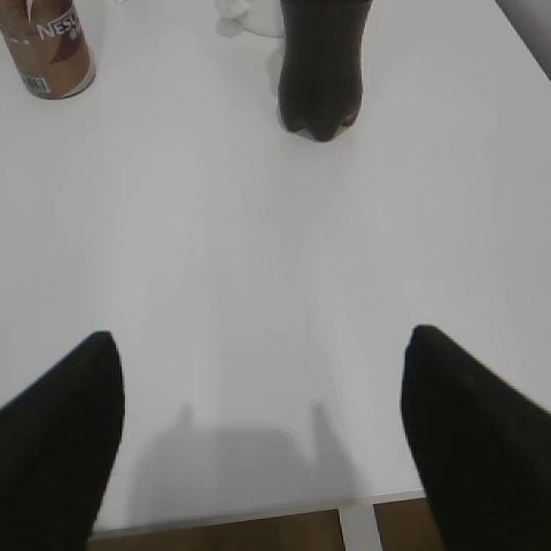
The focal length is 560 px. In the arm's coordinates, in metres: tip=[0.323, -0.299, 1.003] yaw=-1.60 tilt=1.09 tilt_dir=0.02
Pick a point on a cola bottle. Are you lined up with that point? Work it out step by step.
Cola bottle: pixel (320, 85)
Going straight down, the gripper lands at: (293, 545)
Offset right in the picture ≈ 0.032 m
Offset up in the picture ≈ 0.264 m
Picture right, in the arm's axes = (cos(yaw), sin(yaw)) = (cos(-1.60), sin(-1.60)) = (-0.029, -1.000)
Picture up, in the arm's axes = (-sin(yaw), cos(yaw)) = (1.000, -0.029)
Move = offset right × picture right + offset up × picture up = 0.032 × (-0.029, -1.000) + 0.264 × (1.000, -0.029) = (0.263, -0.040) m
Goal = tip + move = (0.323, -0.299) + (0.263, -0.040) = (0.586, -0.339) m
Distance to move = √(0.263² + (-0.040)²) = 0.266 m
Lined up (within 0.02 m)? 0.266 ≥ 0.02, so no
